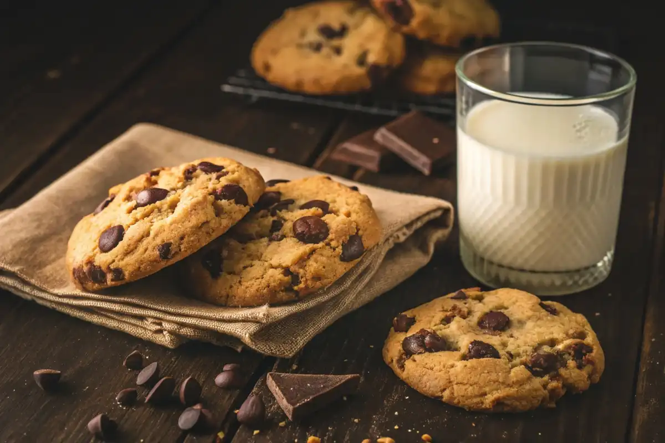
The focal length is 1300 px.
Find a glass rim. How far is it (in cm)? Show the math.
Location: (548, 99)
Edge pixels: (455, 72), (635, 81)
Apparent size = sqrt((635 - 455)^2 + (81 - 72)^2) = 180 px
Real size ≈ 7.3 cm
Depth = focal length * real size / apparent size = 1300 * 7.3 / 180 = 52.7 cm
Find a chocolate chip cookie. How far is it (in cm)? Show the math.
Location: (495, 349)
Edge pixels: (385, 345), (602, 355)
Apparent size = sqrt((602 - 385)^2 + (355 - 345)^2) = 217 px
Real size ≈ 8.4 cm
Depth = focal length * real size / apparent size = 1300 * 8.4 / 217 = 50.3 cm
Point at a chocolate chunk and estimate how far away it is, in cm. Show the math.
Location: (308, 391)
Edge pixels: (272, 395), (357, 386)
Apparent size = sqrt((357 - 272)^2 + (395 - 386)^2) = 85 px
Real size ≈ 3.2 cm
Depth = focal length * real size / apparent size = 1300 * 3.2 / 85 = 48.9 cm
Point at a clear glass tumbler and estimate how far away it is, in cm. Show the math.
Location: (541, 163)
Edge pixels: (535, 293), (546, 44)
Apparent size = sqrt((546 - 535)^2 + (293 - 44)^2) = 249 px
Real size ≈ 10.6 cm
Depth = focal length * real size / apparent size = 1300 * 10.6 / 249 = 55.3 cm
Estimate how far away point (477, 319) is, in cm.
51.6
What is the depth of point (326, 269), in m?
0.517
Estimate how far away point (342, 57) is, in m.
0.719
